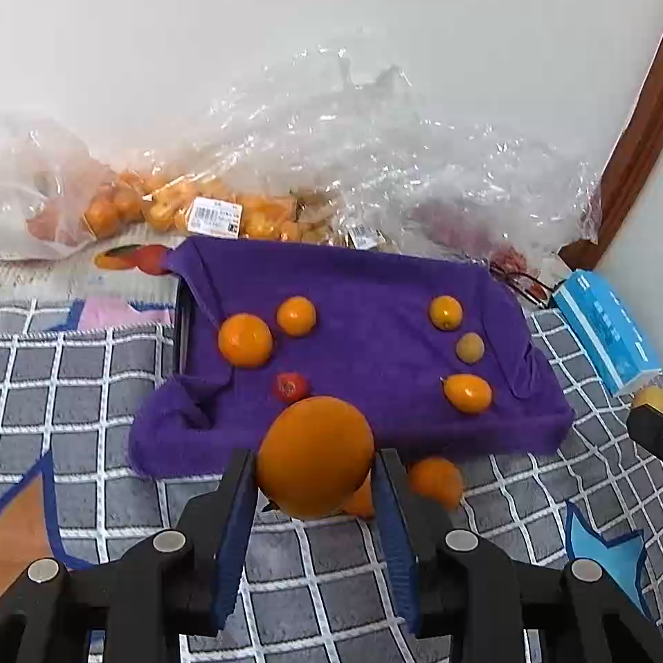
If a cord tied at the lens exactly reached the dull yellow fruit located at (x=468, y=348), would it be too short for the oval orange fruit located at (x=314, y=457)?
Options: yes | no
-> no
Which way could the oval orange fruit located at (x=314, y=457) slide in the image and risk hitting the blue tissue pack, right or left?
Options: right | left
-> right
A lid slides in horizontally and hides the dull yellow fruit located at (x=468, y=348) only after hiding the oval orange fruit located at (x=314, y=457). From which side of the image does it enter: left or right?
Options: left | right
-> left
If I tell someone standing where the camera is to look right of the dull yellow fruit located at (x=468, y=348) to find the blue tissue pack, is that correct advice?
Options: no | yes
-> yes
With focus locked on the dull yellow fruit located at (x=468, y=348), does the oval orange fruit located at (x=314, y=457) sit in front of the focus or behind the focus?
Options: in front of the focus | behind the focus
-> in front of the focus
